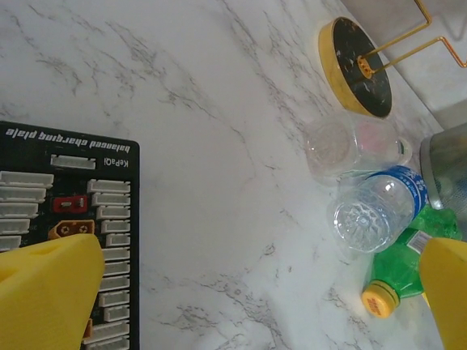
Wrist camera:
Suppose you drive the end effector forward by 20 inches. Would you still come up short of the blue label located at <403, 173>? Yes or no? no
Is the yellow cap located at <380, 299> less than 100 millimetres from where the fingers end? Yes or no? no
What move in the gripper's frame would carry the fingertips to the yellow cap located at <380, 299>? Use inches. right by 4.4 inches, then down by 7.4 inches, then forward by 4.8 inches
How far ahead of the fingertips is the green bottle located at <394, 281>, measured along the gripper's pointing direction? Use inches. about 5.6 inches
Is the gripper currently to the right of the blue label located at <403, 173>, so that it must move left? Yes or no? no
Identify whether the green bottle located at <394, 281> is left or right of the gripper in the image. right
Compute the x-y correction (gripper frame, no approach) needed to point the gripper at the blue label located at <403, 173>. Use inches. right by 6.0 inches, then down by 4.5 inches
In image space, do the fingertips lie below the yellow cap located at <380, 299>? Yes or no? no
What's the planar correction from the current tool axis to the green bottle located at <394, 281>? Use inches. right by 5.1 inches, then down by 7.4 inches
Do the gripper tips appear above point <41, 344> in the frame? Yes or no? yes
